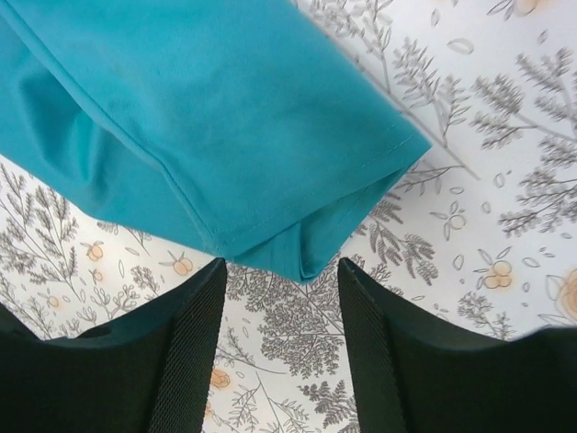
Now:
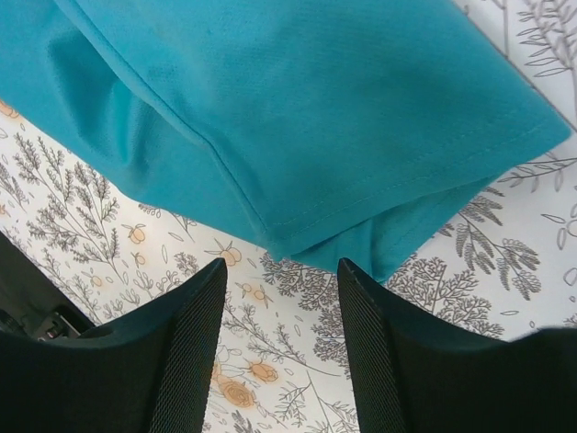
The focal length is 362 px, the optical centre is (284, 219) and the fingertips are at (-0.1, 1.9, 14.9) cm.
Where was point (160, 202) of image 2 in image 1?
[118, 218]
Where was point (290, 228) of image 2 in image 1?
[232, 234]
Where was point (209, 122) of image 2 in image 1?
[161, 145]
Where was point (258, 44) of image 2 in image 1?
[198, 82]
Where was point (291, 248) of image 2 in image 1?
[233, 252]
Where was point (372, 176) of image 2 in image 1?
[296, 186]
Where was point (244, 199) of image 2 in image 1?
[192, 210]
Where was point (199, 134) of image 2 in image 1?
[152, 155]
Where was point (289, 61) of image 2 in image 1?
[223, 95]
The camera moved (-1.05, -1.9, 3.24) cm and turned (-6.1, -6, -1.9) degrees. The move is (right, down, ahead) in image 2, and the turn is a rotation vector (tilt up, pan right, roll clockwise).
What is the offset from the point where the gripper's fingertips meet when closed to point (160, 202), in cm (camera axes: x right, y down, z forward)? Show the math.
In image 1: (118, 218)
Lens distortion: small
With the camera's turn undone = (118, 218) rotated by (6.1, 6, 1.9) degrees = (162, 175)
Shift in y = 175 - 202 = -27 px
Pixels from centre = 175 - 219 = -44 px
Depth = (focal length * move down - pixels from centre * move ahead) / shift = (362 * (-1.9) - (-44) * 3.24) / (-27) = (-687.8 - (-142.56)) / (-27) = -545.24 / (-27) = 20.2 cm
Right of the camera = (x - centre x) * depth / focal length = (160 - 284) * 20.2 / 362 = -6.9 cm
Down from the camera = (y - centre y) * depth / focal length = (202 - 219) * 20.2 / 362 = -0.9 cm
From the fingertips = (right, down, depth) - fingertips = (-6.9, -0.9, 20.2) - (-0.1, 1.9, 14.9) = (-6.8, -2.8, 5.3) cm
Is that point where the fingertips would close? no
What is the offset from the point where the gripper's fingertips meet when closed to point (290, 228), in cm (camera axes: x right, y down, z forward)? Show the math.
In image 1: (232, 234)
Lens distortion: small
With the camera's turn undone = (232, 234) rotated by (6.1, 6, 1.9) degrees = (270, 194)
Shift in y = 194 - 228 = -34 px
Pixels from centre = 194 - 219 = -25 px
Depth = (focal length * move down - pixels from centre * move ahead) / shift = (362 * (-1.9) - (-25) * 3.24) / (-34) = (-687.8 - (-81)) / (-34) = -606.8 / (-34) = 17.8 cm
Right of the camera = (x - centre x) * depth / focal length = (290 - 284) * 17.8 / 362 = 0.3 cm
Down from the camera = (y - centre y) * depth / focal length = (228 - 219) * 17.8 / 362 = 0.4 cm
From the fingertips = (right, down, depth) - fingertips = (0.3, 0.4, 17.8) - (-0.1, 1.9, 14.9) = (0.4, -1.5, 2.9) cm
Is that point where the fingertips would close? no
